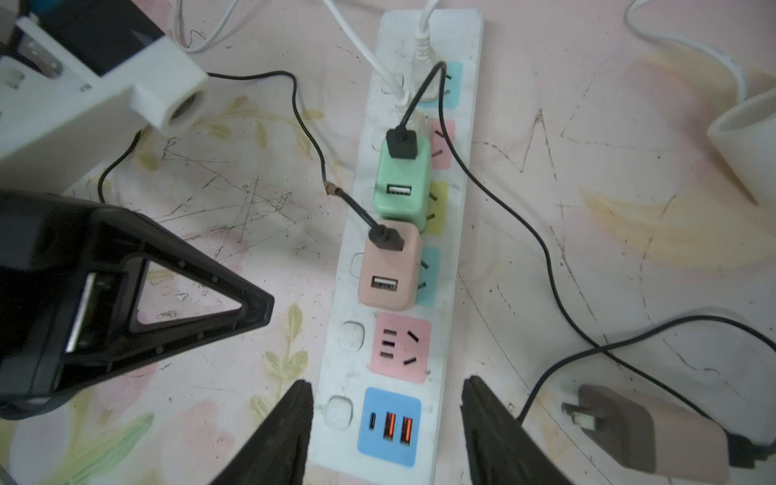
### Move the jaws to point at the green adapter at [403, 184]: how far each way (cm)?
0.9 cm right and 4.6 cm up.

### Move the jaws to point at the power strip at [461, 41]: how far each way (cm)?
5.7 cm right and 12.1 cm up.

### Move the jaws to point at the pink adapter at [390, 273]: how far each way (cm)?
0.2 cm right and 0.9 cm up.

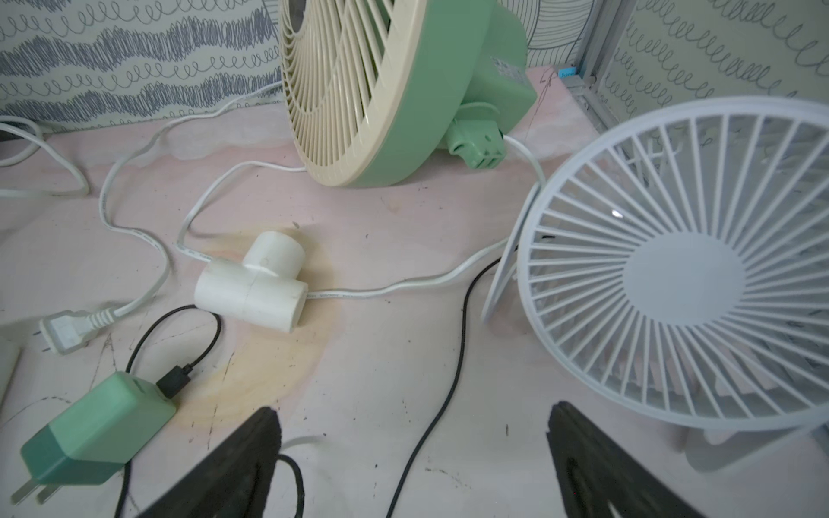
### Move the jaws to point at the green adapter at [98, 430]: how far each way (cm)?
16.4 cm left and 5.6 cm down.

